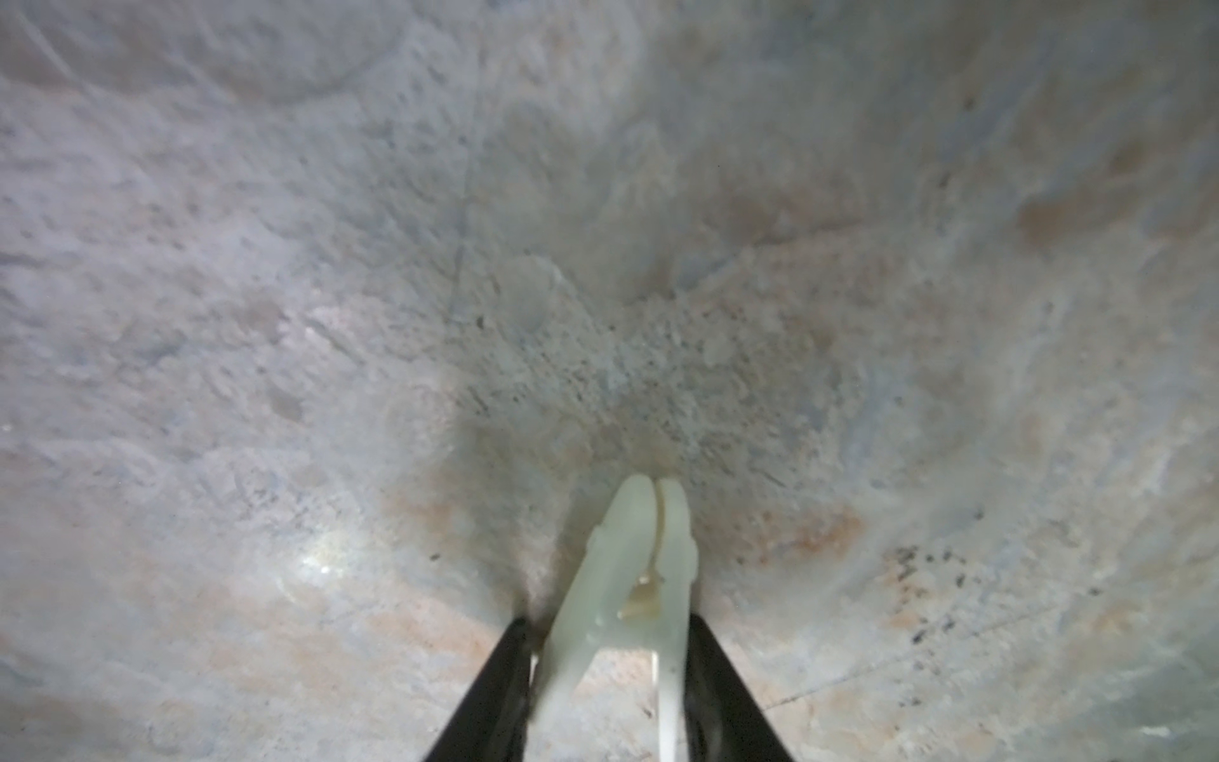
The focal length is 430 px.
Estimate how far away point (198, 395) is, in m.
0.070
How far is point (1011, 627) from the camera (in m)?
0.102
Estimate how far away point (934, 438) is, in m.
0.079
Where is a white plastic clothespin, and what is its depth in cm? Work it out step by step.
Position in the image: (624, 607)
Edges: (560, 607), (688, 623)
Size in pixels = sqrt((688 - 560)^2 + (623 - 607)^2) = 129 px
Physical size: about 2.8 cm
Depth = focal length * physical size / size in pixels = 430 * 2.8 / 129 = 9.3 cm
